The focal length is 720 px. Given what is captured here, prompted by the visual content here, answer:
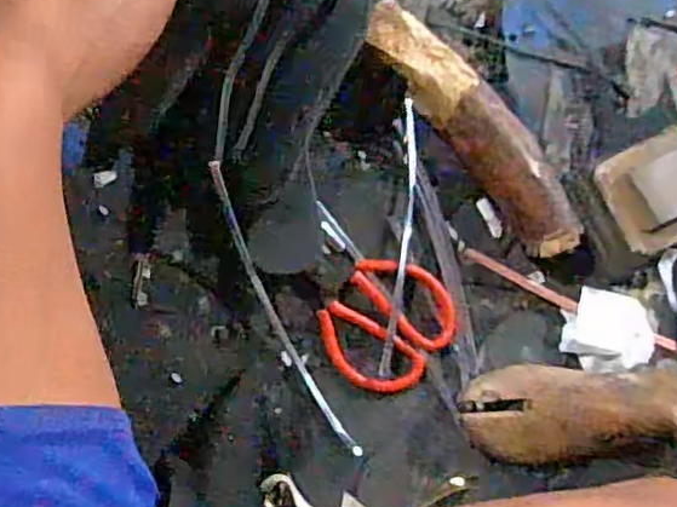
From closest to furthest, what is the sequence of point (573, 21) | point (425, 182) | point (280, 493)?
point (280, 493)
point (425, 182)
point (573, 21)

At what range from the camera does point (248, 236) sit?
0.605 metres

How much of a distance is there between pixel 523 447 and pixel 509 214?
0.199 metres

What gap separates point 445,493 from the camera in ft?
2.056

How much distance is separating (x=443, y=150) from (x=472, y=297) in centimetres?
13.1

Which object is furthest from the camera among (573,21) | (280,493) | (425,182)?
(573,21)

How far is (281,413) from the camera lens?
23.96 inches

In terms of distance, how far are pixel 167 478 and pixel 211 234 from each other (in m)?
0.205

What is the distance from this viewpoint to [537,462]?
617mm

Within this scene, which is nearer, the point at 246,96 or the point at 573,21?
the point at 246,96

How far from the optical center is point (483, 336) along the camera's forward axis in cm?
66.4

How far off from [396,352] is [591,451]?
17.1 centimetres

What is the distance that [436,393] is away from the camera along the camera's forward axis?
0.641 metres

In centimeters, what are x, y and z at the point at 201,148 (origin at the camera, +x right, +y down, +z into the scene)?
(-11.6, -8.6, 59.5)

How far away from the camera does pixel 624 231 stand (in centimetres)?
65.9

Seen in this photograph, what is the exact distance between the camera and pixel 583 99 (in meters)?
0.713

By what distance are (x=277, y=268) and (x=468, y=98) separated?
0.696 feet

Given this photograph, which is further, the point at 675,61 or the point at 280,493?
the point at 675,61

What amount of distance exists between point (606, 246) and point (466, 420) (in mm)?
192

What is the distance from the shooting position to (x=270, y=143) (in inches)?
24.03

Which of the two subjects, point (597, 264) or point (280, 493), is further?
point (597, 264)

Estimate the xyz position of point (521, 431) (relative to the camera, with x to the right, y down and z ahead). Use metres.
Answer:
(0.148, 0.150, 0.624)

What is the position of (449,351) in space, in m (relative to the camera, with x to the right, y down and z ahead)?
(0.093, 0.088, 0.648)
